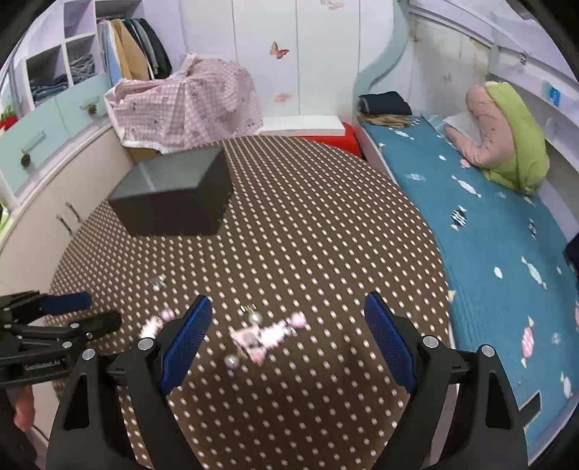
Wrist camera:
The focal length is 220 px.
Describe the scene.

A table with a brown, white-dotted cover stands in a bedroom, holding a dark box and a few small pink and shiny trinkets. A bed with a blue patterned sheet is on the right, and cabinets and hanging clothes are on the left. Black grippers with blue tips reach in over the table.

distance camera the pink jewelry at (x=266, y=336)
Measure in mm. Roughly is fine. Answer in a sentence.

It's roughly 167 millimeters from the lens.

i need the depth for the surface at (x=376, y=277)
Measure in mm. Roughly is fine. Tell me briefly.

201 millimeters from the camera.

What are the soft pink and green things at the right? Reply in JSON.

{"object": "pillows"}

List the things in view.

A table with a dotted cover, a dark open-topped box, small pink and shiny trinkets, a bed with pillows, folded cloths, hanging clothes, cabinets and black-and-blue grippers.

